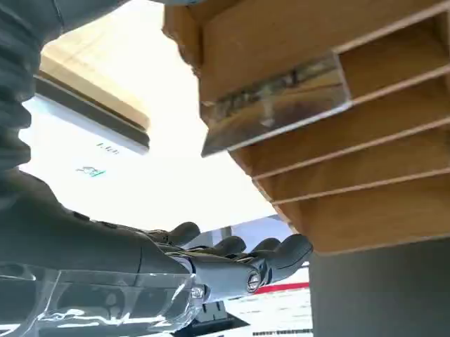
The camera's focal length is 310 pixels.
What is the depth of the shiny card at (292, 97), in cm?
11.4
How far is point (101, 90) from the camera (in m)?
0.24
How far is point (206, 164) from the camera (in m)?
0.40
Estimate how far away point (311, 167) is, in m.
0.18
